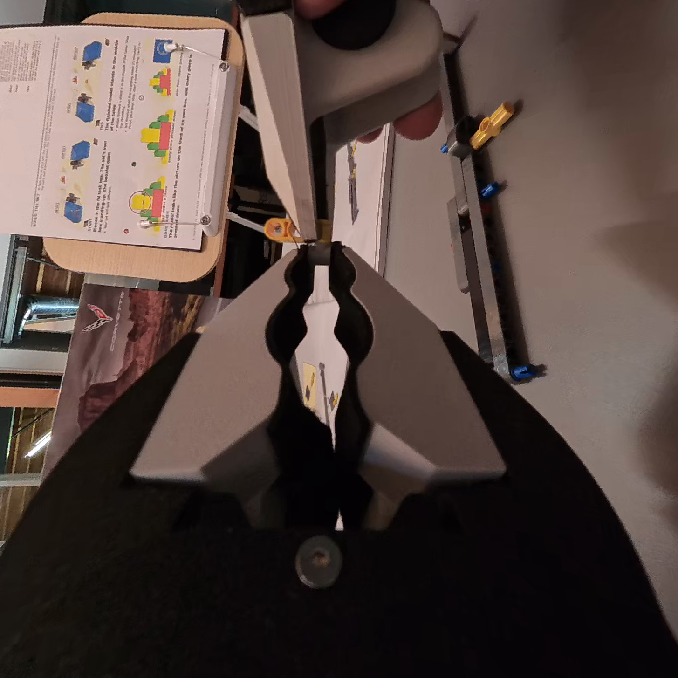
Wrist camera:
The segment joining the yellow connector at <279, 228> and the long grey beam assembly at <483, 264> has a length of ten centimetres.
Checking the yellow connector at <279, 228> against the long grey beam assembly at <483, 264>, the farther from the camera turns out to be the long grey beam assembly.
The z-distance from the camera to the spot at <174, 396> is eight centimetres.
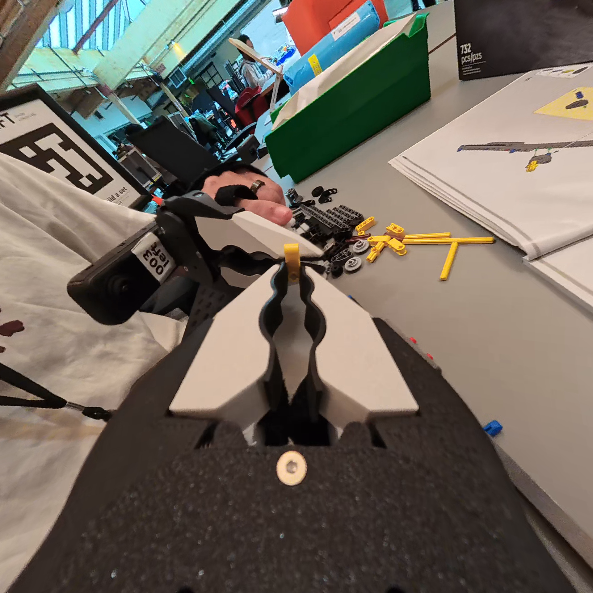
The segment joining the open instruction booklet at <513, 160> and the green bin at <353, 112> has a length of twenty-eight centimetres.
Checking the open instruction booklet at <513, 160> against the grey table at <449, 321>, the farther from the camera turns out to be the open instruction booklet.
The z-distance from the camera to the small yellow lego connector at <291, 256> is fourteen centimetres.
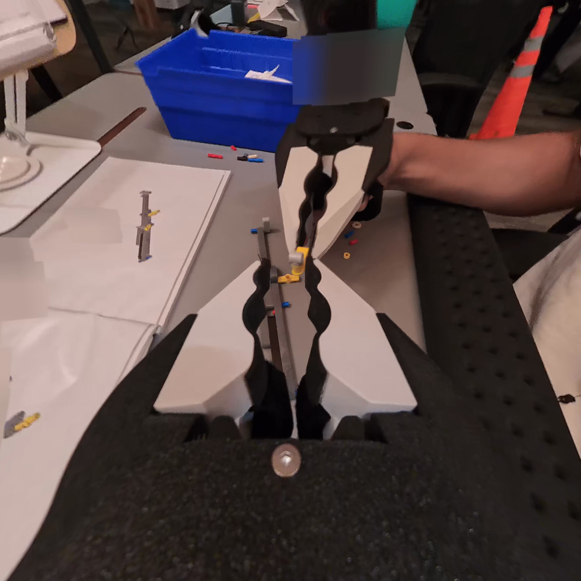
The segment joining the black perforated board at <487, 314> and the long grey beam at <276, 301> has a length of twenty-one centimetres.
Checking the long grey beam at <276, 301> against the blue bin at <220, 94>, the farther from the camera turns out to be the blue bin.
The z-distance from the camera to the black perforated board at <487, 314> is twenty-four centimetres.
